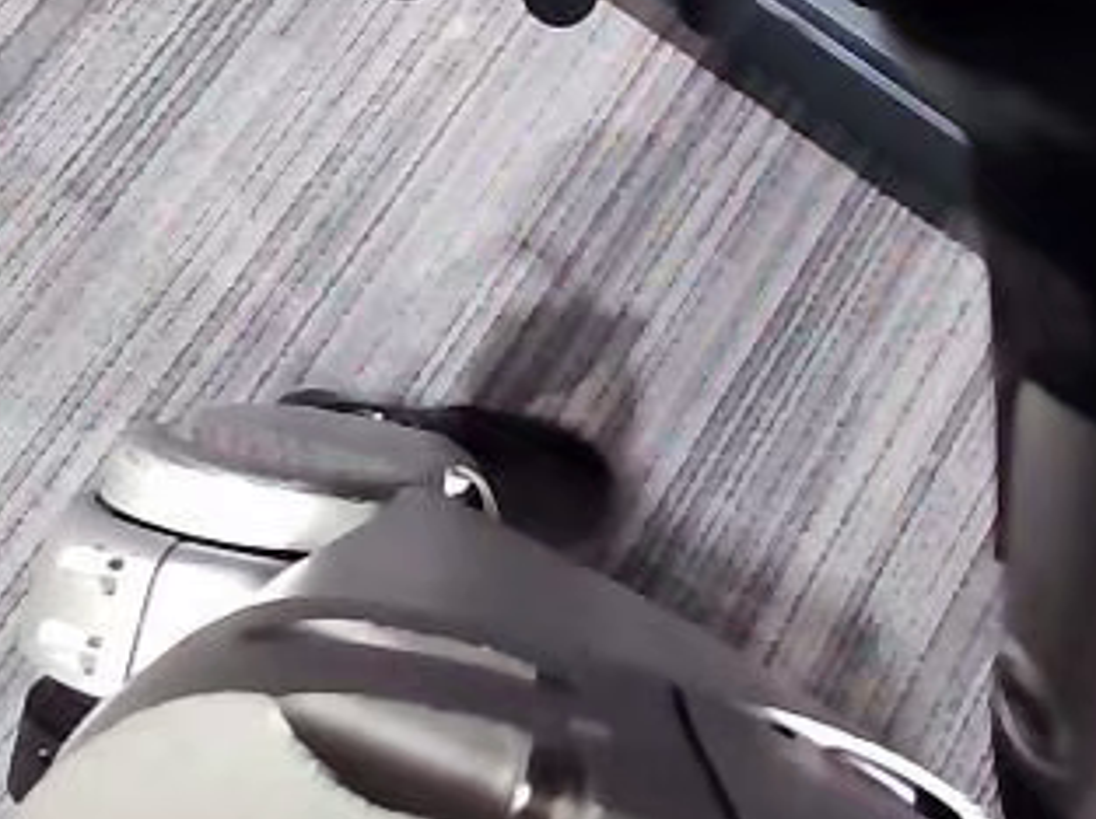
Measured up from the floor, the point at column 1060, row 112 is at 51.4 centimetres.
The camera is 57.6 centimetres above the floor.
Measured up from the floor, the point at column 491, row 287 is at 0.0 centimetres.
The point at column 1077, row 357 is 50.0 centimetres above the floor.
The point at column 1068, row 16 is 51.8 centimetres above the floor.
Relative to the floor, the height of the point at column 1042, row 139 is 51.1 centimetres.
